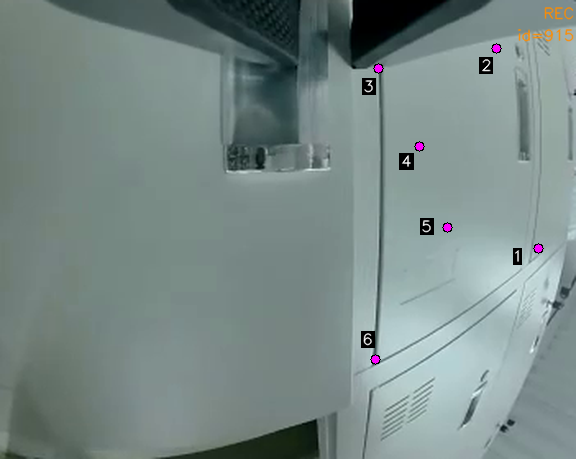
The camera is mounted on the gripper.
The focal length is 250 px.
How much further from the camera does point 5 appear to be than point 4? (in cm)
2.7 cm
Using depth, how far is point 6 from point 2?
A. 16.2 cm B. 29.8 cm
B
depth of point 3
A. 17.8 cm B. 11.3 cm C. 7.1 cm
B
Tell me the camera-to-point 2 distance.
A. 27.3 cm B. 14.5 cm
B
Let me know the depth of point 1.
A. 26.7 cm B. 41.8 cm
A
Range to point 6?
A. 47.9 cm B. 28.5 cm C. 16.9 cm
C
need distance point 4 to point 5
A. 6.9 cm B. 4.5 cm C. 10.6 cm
A
